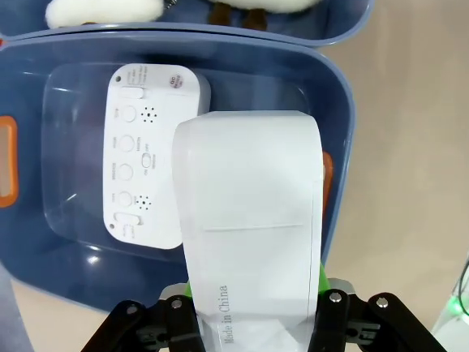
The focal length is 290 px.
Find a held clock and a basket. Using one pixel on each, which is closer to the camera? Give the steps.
Held clock: pixel (248, 238), depth ≈ 9.1 cm
Basket: pixel (341, 108), depth ≈ 16.7 cm
Compare the depths: 9.1 < 16.7
Closer to the camera: held clock
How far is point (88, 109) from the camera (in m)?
0.24
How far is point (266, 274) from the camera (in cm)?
9.6
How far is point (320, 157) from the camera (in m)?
0.09
